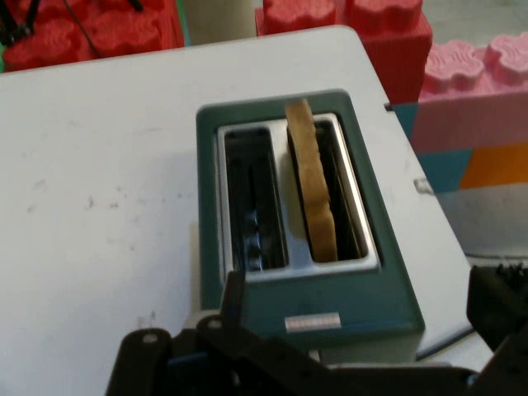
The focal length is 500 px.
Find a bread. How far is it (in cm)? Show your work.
Location: (312, 186)
Edges: (299, 183), (324, 179)
Span in the image = sqrt((324 - 299)^2 + (183 - 179)^2) = 25 px
Real span: about 1.5 cm
Depth = focal length * real span / span in the image = 500 * 1.5 / 25 = 30.0 cm
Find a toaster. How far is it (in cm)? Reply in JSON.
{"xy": [396, 305], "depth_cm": 28.4}
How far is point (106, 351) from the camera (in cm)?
44.8
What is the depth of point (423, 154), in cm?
112.8
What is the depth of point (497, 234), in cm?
117.6
